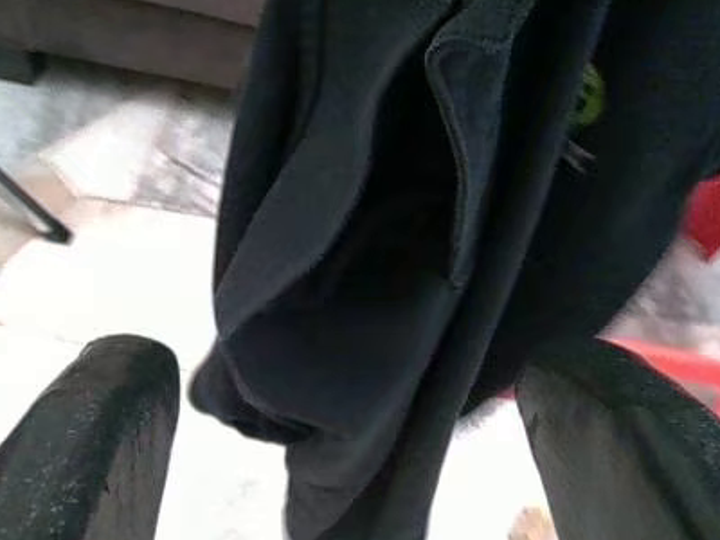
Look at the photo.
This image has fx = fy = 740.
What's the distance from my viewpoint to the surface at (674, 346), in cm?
101.5
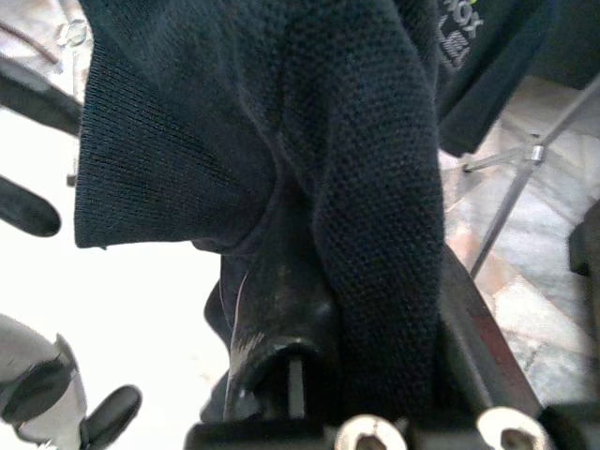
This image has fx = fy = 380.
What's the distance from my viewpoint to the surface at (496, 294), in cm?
91.6
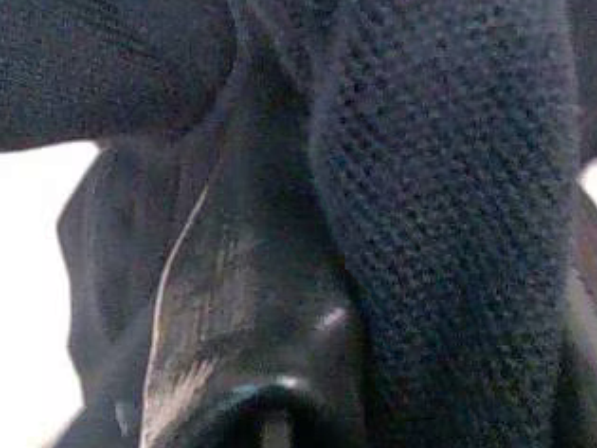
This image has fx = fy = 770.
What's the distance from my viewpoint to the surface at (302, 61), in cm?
6.2
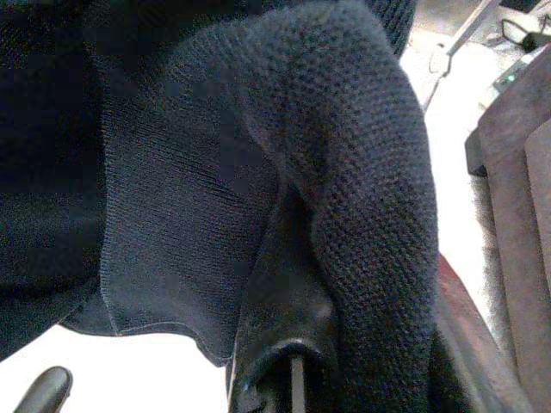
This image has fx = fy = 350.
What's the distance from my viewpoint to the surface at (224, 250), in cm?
10.0
